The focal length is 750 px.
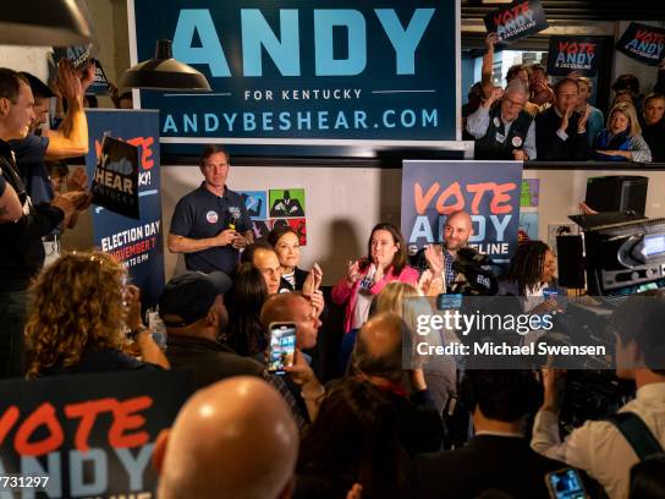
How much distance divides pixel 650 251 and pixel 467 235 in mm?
1682

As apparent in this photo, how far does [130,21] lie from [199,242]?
5.24 ft

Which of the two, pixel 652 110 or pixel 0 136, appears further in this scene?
pixel 652 110

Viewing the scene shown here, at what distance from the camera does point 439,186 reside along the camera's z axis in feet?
15.8

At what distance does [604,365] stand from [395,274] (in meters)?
1.69

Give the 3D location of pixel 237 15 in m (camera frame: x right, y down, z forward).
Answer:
(-0.63, -1.56, 4.99)

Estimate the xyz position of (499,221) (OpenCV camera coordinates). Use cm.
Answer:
(109, -18, 488)

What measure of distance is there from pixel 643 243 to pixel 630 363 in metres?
0.84

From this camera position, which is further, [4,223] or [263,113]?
[263,113]

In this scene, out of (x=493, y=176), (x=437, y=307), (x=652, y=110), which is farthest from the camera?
(x=652, y=110)

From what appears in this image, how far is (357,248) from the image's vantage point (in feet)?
17.3

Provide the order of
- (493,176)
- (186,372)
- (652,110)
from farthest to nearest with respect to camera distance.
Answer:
(652,110) → (493,176) → (186,372)

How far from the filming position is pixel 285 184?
16.9 ft

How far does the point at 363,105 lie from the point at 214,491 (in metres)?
4.36

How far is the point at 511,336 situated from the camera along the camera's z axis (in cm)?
359

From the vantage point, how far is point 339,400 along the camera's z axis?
202 cm

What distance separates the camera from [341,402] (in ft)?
6.60

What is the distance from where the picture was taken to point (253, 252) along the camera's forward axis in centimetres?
416

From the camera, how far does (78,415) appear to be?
1.72m

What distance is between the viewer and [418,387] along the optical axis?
2.66 m

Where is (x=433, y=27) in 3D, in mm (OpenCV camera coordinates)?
(675, -1486, 4998)

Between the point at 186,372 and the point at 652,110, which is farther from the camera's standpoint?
the point at 652,110

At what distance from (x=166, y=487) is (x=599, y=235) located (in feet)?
7.94
